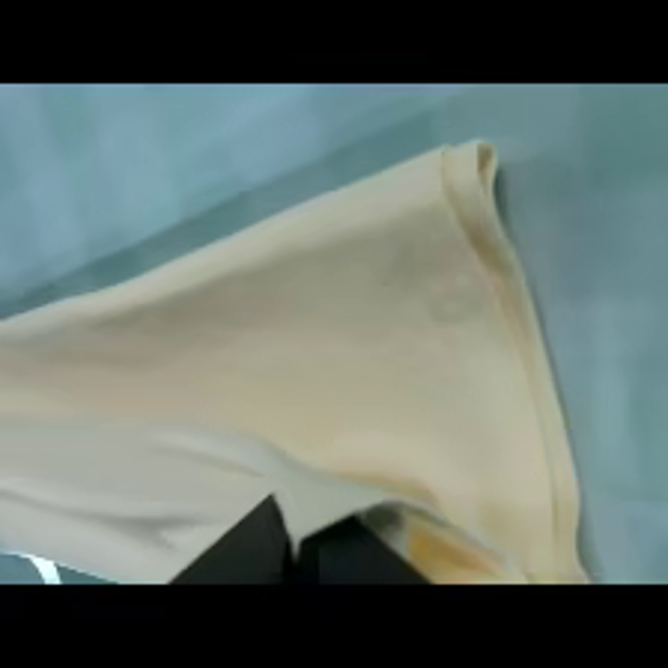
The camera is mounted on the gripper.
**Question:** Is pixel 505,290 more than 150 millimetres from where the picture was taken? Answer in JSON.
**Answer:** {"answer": true}

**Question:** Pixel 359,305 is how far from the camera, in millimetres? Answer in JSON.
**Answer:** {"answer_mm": 215}

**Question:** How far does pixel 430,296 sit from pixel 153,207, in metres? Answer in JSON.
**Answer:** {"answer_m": 0.144}

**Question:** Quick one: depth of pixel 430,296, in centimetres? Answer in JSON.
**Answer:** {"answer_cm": 20.4}

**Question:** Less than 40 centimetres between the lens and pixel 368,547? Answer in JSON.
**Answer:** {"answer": true}

